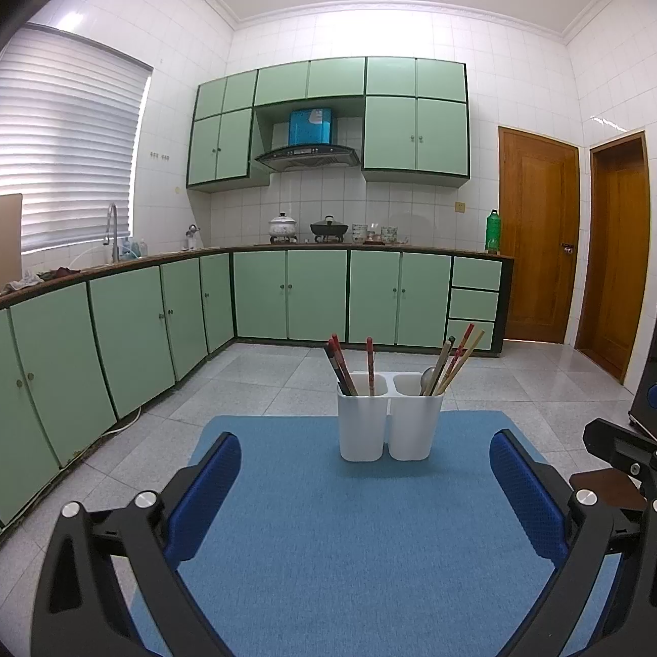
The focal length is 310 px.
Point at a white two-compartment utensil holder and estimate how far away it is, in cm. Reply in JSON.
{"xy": [414, 414], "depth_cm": 42.1}
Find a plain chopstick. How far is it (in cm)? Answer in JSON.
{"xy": [441, 388], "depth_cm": 42.4}
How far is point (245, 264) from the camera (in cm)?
221.0
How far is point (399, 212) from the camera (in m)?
2.493
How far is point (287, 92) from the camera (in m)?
1.799
